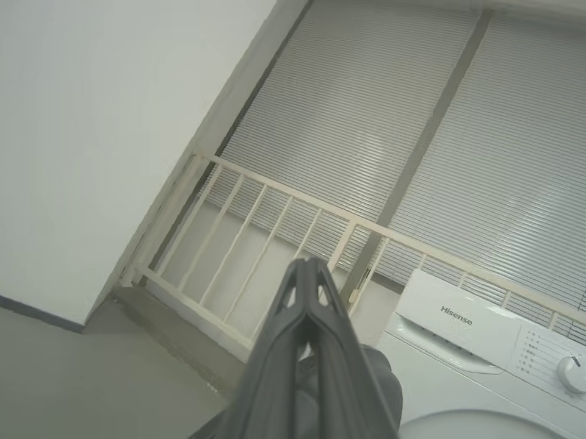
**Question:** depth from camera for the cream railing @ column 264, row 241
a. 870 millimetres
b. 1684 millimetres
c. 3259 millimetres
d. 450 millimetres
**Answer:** b. 1684 millimetres

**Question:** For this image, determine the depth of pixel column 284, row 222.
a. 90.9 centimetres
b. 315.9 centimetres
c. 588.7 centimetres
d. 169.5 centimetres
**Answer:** d. 169.5 centimetres

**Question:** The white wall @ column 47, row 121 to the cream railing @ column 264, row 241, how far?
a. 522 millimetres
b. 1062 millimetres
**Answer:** b. 1062 millimetres

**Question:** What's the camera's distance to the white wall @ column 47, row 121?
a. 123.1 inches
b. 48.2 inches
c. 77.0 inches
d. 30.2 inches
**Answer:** b. 48.2 inches

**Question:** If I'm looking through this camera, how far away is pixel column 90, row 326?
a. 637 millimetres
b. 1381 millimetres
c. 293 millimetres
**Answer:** b. 1381 millimetres

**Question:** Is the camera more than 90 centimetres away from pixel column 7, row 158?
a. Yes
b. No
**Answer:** a. Yes

